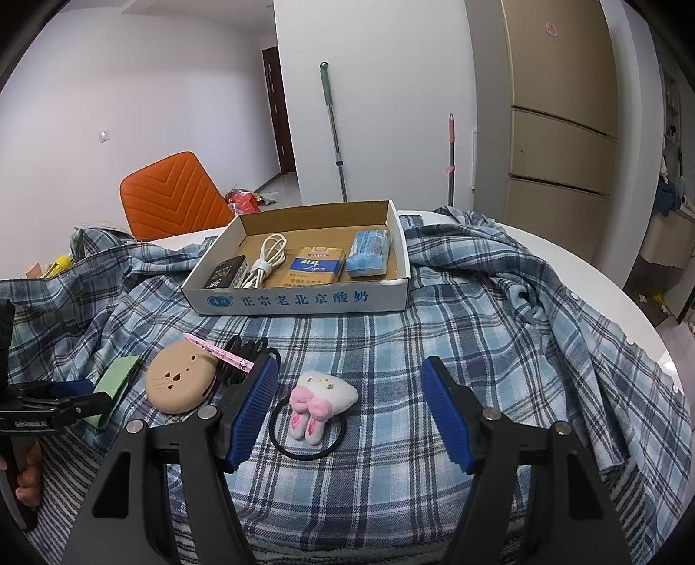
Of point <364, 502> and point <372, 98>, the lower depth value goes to point <364, 502>.
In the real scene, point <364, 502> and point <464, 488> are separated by 6.3 cm, point to point.
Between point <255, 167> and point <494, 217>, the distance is 317.5 cm.
